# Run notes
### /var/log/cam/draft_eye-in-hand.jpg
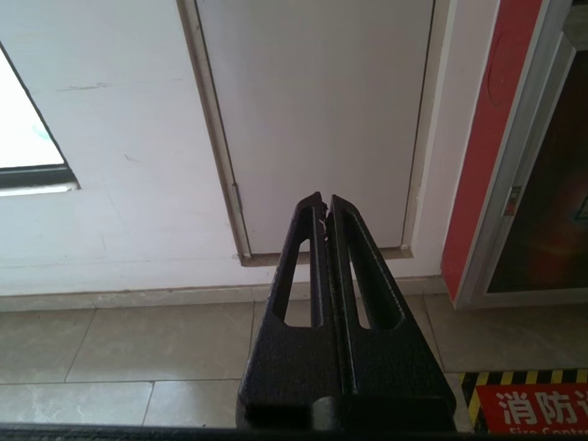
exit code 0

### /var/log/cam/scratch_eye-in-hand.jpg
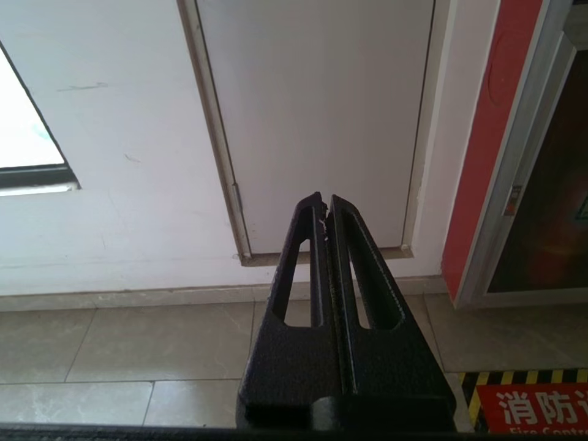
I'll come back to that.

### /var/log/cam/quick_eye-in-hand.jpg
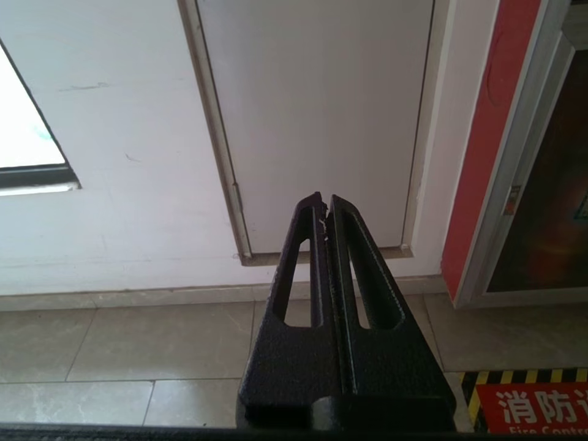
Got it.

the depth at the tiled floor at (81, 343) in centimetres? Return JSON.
{"answer_cm": 139.4}
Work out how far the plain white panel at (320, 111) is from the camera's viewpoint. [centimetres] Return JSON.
{"answer_cm": 100.3}
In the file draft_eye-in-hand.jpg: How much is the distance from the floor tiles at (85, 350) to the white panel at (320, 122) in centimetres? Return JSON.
{"answer_cm": 111.7}
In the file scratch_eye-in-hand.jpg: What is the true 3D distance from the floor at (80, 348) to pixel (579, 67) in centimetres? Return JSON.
{"answer_cm": 159.3}
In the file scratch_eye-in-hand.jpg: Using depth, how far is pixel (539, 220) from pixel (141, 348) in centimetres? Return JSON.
{"answer_cm": 125.4}
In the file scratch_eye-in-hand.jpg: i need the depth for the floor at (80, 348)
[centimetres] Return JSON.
{"answer_cm": 137.8}
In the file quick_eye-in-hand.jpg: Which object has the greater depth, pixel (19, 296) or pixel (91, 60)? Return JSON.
{"answer": "pixel (19, 296)"}
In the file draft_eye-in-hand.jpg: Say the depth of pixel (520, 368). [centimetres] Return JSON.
{"answer_cm": 117.4}
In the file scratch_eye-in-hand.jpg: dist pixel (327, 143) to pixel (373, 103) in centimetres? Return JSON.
{"answer_cm": 15.4}
